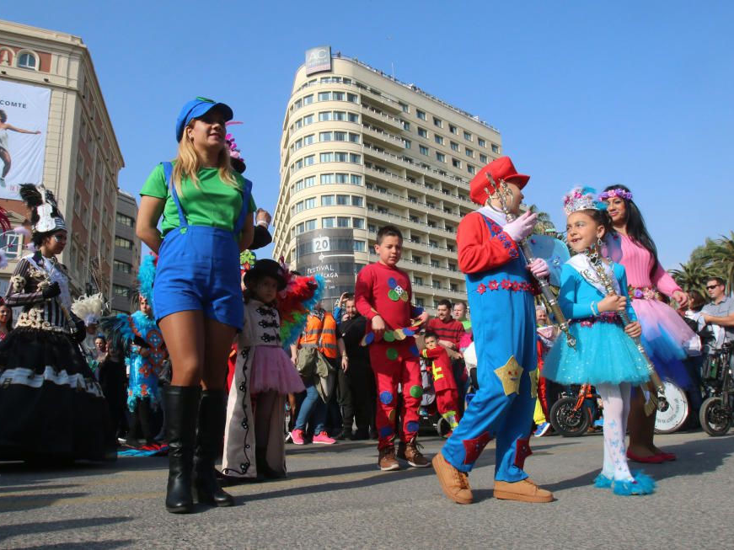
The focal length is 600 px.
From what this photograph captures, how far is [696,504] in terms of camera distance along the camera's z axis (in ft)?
9.63

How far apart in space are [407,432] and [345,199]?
64419mm

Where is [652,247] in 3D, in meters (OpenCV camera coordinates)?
(2.32, -0.23, 4.97)

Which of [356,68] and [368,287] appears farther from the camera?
[356,68]

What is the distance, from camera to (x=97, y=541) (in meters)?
2.07

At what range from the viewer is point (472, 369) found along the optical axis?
927 centimetres

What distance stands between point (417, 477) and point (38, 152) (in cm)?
4193

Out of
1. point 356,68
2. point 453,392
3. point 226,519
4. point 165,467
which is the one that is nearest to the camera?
point 226,519

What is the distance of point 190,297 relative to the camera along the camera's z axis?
2964 mm

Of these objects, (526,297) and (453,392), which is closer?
(526,297)

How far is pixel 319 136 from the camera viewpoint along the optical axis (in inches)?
2763

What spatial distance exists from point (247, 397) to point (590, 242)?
250cm

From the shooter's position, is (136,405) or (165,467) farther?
(136,405)

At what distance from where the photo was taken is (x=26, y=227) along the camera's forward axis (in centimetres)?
528

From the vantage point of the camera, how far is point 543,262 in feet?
11.1

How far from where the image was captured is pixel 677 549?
83.0 inches

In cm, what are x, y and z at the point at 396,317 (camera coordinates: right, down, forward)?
(23, 34, 481)

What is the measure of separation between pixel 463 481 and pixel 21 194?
4.43 metres

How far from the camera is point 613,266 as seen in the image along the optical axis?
12.9 ft

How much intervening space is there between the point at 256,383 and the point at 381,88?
76389mm

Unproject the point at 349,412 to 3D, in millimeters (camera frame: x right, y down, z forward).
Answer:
(-263, 2024, 8863)

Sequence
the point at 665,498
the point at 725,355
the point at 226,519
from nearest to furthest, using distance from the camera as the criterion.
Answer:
1. the point at 226,519
2. the point at 665,498
3. the point at 725,355

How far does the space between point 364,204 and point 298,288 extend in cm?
6482
